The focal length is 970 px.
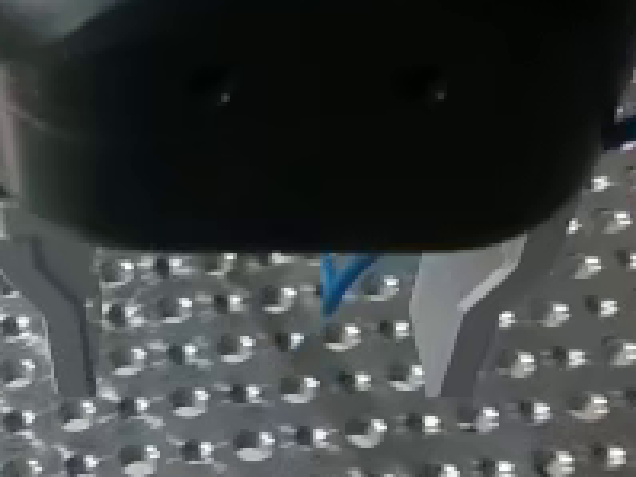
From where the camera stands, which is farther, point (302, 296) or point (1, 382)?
point (302, 296)

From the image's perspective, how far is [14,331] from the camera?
0.812 ft

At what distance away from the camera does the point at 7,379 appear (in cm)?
24.2

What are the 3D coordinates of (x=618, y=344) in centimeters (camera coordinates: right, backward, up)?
(7.8, -26.8, -2.8)

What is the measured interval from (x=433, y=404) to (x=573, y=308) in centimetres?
5.1

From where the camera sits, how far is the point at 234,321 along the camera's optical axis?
0.842ft

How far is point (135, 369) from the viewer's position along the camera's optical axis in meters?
0.25

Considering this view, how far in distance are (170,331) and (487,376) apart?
8.3 centimetres

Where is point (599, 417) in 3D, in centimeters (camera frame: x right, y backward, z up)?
(7.0, -25.3, -4.5)

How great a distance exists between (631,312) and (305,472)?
10.2cm

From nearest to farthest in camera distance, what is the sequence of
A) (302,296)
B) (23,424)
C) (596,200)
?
(23,424) < (302,296) < (596,200)

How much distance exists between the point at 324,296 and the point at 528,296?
5.6cm

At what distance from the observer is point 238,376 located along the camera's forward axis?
24.7 cm

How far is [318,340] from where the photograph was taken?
0.840ft

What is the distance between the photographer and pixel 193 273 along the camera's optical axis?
0.26 metres

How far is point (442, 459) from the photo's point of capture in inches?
9.44

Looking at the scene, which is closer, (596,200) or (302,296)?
(302,296)

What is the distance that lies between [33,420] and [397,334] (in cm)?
9.7

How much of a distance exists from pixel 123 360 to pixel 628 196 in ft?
0.51

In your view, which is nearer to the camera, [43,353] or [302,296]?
[43,353]

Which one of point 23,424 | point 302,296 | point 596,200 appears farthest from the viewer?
point 596,200

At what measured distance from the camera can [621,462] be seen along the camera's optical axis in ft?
0.81

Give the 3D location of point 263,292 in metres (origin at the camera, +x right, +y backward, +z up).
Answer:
(-0.015, -0.264, -0.015)
